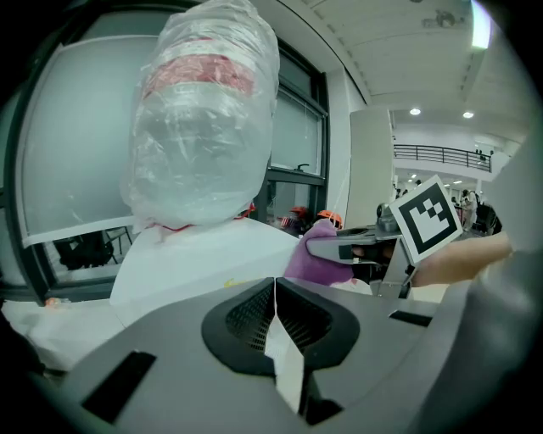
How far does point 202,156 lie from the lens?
0.416 feet

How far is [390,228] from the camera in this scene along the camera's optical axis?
0.369 ft

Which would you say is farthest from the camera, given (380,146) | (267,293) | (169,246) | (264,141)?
(380,146)

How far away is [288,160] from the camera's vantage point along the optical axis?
1.063m

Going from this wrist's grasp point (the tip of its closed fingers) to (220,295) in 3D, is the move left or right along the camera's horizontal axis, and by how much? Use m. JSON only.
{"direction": "left", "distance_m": 0.043}

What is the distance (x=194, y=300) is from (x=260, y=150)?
0.678 feet

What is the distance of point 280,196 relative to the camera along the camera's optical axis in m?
1.568

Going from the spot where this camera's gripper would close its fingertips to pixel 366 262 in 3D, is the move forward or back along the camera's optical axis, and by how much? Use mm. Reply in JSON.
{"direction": "forward", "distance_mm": 19}

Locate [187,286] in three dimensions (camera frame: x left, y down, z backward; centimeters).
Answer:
(8.7, 7.2, -10.7)

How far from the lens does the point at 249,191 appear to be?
0.203 metres

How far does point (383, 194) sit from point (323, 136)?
883 millimetres

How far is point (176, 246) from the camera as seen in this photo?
0.157m

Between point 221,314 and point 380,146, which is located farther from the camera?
point 380,146

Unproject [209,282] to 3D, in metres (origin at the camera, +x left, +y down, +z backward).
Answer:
(0.069, 0.073, -0.123)

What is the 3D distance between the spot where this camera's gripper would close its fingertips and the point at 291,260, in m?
0.105

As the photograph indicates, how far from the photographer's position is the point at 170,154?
0.357 feet

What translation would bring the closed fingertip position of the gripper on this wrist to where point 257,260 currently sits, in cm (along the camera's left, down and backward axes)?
(2.8, 0.6, -5.4)

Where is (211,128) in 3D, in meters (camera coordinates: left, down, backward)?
(0.071, -0.103, -0.123)

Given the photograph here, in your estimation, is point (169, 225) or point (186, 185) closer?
point (186, 185)

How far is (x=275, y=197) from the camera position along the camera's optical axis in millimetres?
1529

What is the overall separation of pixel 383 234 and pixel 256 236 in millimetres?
189

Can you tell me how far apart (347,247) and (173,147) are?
230 millimetres

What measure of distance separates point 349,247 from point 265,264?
0.112 metres

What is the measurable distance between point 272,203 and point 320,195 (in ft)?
1.876

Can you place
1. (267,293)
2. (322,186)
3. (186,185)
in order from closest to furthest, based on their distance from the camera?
(267,293) < (186,185) < (322,186)

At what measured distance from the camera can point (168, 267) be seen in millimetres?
119

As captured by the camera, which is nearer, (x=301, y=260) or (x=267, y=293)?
(x=267, y=293)
